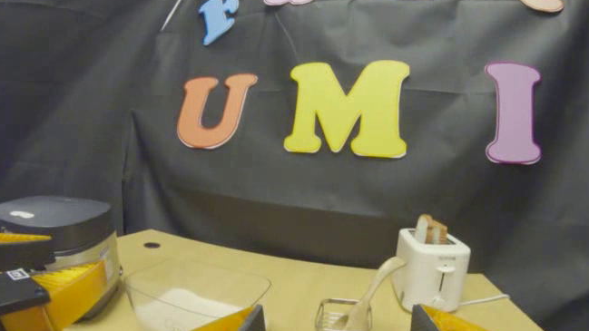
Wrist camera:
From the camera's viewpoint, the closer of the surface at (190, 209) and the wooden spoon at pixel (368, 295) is the wooden spoon at pixel (368, 295).
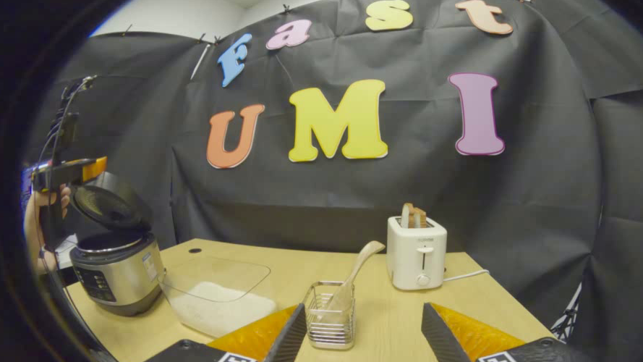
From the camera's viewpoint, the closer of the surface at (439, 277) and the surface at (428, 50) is the surface at (439, 277).
